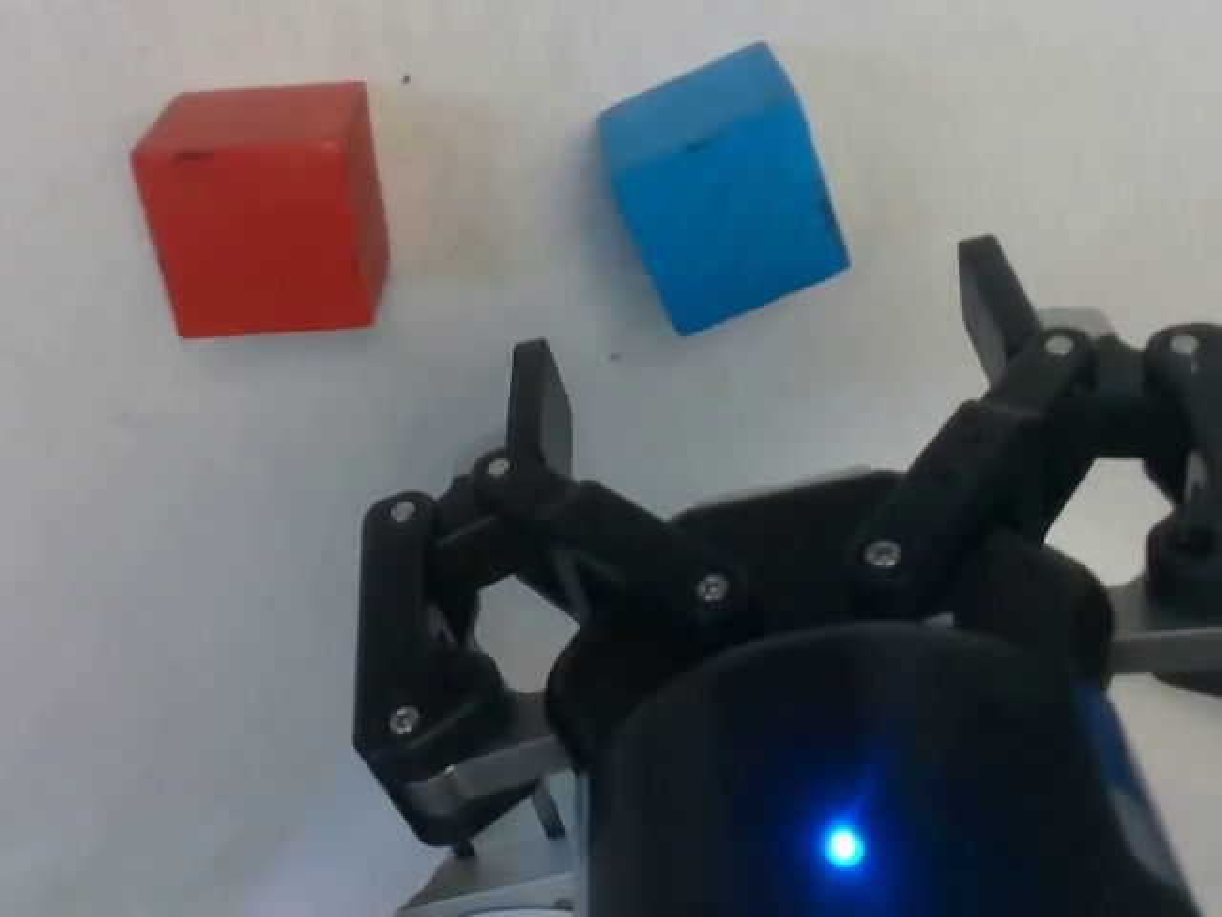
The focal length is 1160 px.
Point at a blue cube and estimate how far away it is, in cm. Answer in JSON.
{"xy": [718, 186], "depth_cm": 28.2}
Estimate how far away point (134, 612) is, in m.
0.408
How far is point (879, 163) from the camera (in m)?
0.335
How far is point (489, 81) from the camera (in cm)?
31.4
